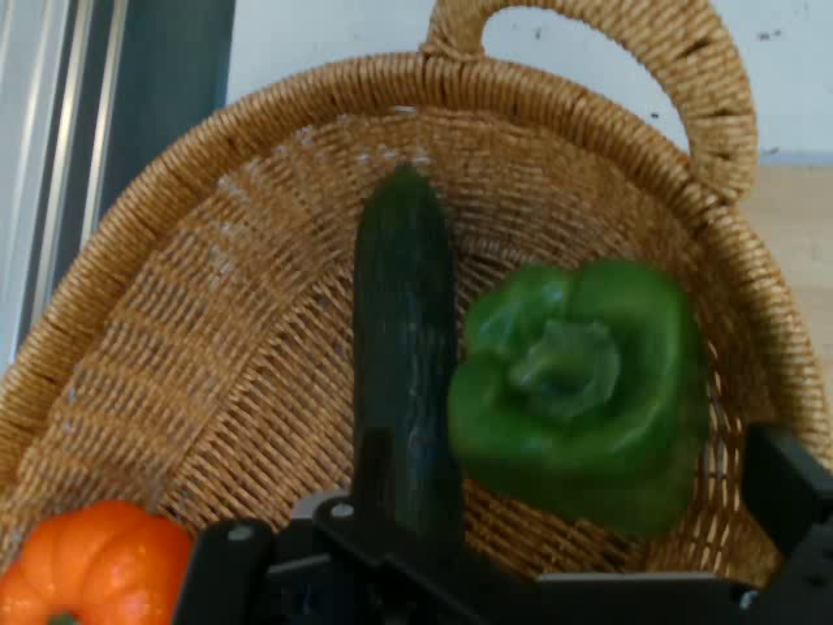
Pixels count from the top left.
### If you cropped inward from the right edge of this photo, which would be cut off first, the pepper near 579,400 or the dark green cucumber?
the pepper

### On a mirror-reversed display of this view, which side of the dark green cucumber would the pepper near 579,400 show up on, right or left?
left

